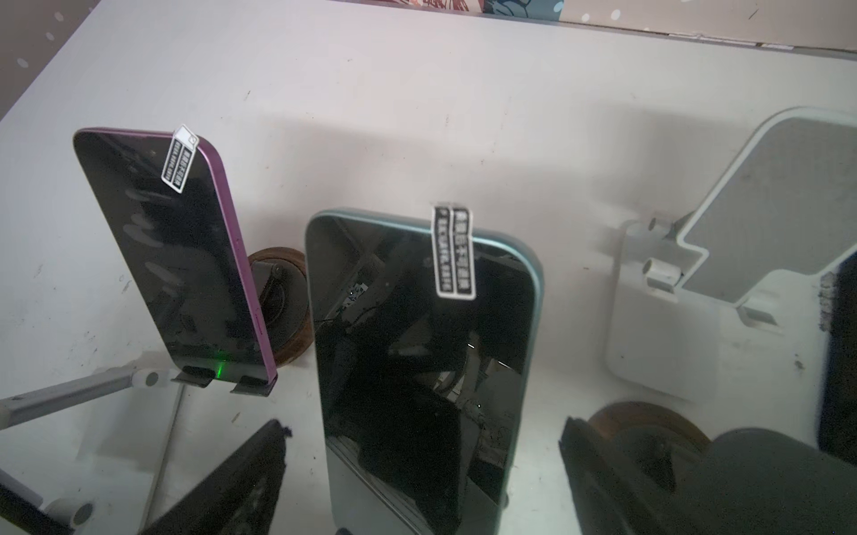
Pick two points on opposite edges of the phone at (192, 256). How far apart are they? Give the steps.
Physical span ≈ 15.0 cm
Edges: (136, 131), (255, 393)
Apparent span = √((255 - 136)² + (393 - 131)²) = 288 px
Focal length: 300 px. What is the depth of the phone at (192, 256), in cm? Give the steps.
Depth = focal length × physical span / apparent span = 300 × 15.0 / 288 = 15.6 cm
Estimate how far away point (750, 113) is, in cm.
26.1
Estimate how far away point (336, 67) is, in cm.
32.7
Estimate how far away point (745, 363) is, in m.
0.204
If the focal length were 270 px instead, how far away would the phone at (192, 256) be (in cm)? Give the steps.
Depth = focal length × physical span / apparent span = 270 × 15.0 / 288 = 14.1 cm
